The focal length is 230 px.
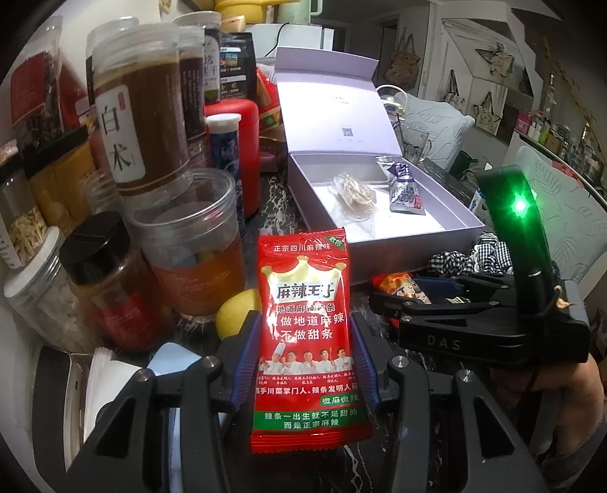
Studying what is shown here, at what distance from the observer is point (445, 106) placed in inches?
23.96

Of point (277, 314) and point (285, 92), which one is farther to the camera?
point (285, 92)

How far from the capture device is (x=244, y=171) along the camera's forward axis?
257 mm

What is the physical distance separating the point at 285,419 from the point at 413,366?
6.2 cm

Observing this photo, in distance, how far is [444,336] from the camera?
10.1 cm

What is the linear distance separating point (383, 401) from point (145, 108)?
0.17 meters

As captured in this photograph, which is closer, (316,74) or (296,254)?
(296,254)

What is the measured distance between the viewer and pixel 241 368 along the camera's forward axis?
3.05 inches

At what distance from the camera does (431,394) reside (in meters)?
0.06

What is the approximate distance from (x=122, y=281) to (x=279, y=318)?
0.366 feet

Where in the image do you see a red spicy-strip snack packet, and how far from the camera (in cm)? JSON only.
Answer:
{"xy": [307, 303], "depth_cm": 12.4}

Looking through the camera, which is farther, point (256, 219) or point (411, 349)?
point (256, 219)

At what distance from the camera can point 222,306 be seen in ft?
0.51

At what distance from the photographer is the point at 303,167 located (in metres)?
0.36

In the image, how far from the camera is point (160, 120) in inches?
3.85

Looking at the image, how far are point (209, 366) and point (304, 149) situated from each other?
0.35m

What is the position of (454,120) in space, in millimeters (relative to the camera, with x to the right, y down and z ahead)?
(501, -448, 548)

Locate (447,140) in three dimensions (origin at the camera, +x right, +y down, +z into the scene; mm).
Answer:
(465, -373, 573)
